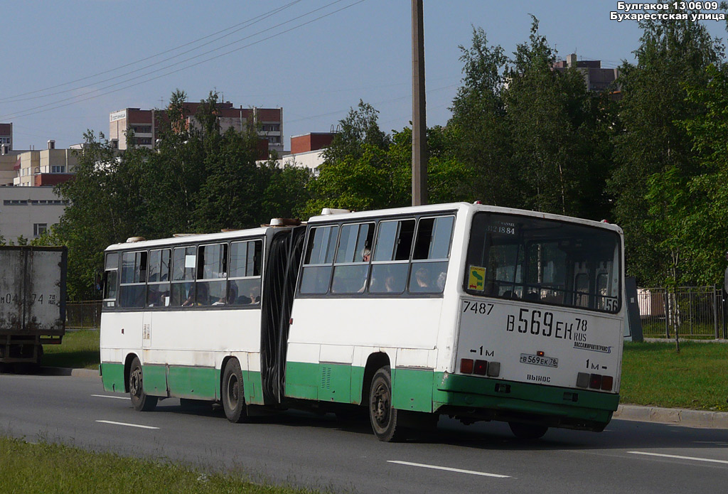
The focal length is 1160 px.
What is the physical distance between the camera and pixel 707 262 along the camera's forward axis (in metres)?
37.3

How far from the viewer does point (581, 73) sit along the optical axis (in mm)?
68062

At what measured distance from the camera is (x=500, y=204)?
65312mm

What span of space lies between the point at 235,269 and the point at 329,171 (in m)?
41.7

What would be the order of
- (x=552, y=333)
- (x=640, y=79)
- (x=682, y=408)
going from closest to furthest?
(x=552, y=333)
(x=682, y=408)
(x=640, y=79)

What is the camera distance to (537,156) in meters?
63.4

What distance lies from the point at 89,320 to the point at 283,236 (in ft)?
180

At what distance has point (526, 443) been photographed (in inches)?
558

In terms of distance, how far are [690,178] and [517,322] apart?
1179 inches

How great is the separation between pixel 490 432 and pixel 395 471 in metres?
5.00

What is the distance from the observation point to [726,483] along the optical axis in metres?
10.0

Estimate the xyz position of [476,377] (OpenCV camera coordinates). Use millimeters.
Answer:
(1244, 1444, 12805)

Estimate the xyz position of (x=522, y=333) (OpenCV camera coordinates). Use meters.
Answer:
(1.79, 0.98, 13.16)

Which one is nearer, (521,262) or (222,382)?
(521,262)

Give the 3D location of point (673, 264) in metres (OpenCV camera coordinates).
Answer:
(14.66, 0.81, 54.91)

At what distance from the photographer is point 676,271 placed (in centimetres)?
5466

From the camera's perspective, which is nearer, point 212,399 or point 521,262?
point 521,262

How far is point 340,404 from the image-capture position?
15.4m

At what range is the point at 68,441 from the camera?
13.8 meters

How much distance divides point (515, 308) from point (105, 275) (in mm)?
11357

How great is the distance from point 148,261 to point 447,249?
8.96m

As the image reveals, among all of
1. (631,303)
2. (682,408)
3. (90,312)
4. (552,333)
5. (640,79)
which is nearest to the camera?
(552,333)
